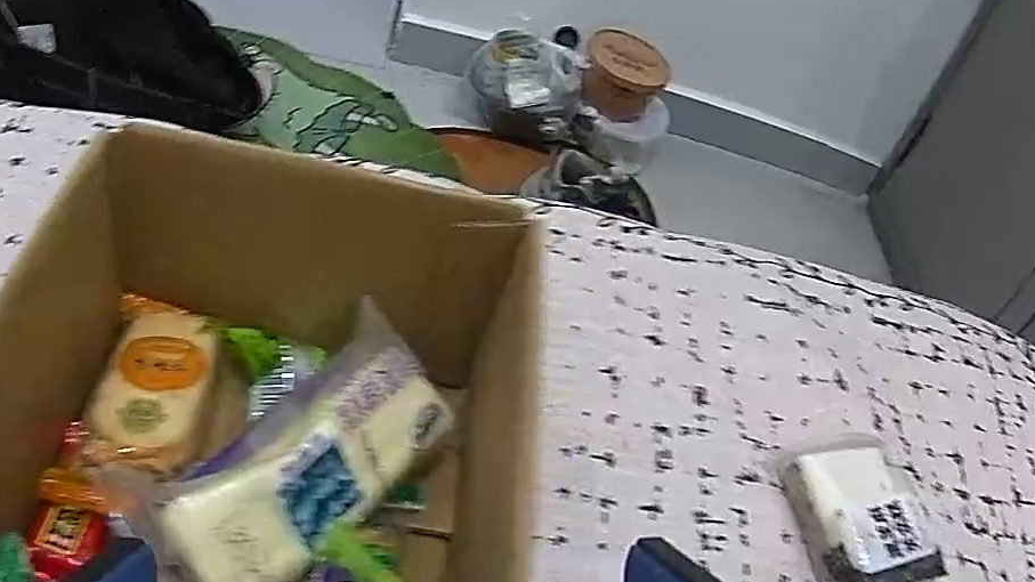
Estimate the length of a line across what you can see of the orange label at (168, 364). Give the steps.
Actual size: about 3.1 cm
Endpoints: (120, 361), (205, 367)
Size in the image = sqrt((205 - 120)^2 + (367 - 361)^2) = 85 px
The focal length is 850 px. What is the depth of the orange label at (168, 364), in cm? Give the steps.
Depth = focal length * actual size / size in the image = 850 * 3.1 / 85 = 31.0 cm
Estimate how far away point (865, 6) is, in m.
1.15
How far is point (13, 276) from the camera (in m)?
0.23
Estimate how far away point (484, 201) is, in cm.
28.0
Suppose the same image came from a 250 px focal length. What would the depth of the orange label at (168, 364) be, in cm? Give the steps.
Depth = focal length * actual size / size in the image = 250 * 3.1 / 85 = 9.1 cm
